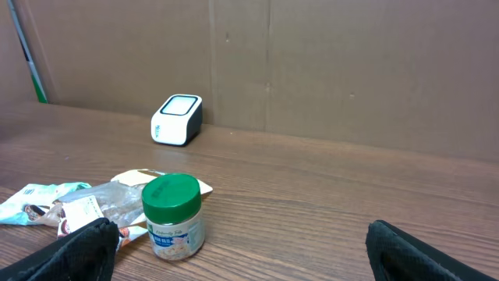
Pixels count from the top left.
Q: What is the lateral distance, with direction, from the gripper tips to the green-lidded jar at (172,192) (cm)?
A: Around 8.6 cm left.
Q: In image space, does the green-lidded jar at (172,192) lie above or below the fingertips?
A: In the picture, the green-lidded jar at (172,192) is above the fingertips.
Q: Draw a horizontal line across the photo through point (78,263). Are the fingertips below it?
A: No.
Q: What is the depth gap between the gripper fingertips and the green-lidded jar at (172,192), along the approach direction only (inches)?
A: Around 6.5 in forward.
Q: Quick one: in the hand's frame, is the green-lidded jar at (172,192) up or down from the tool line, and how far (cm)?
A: You'd move 10.3 cm down.
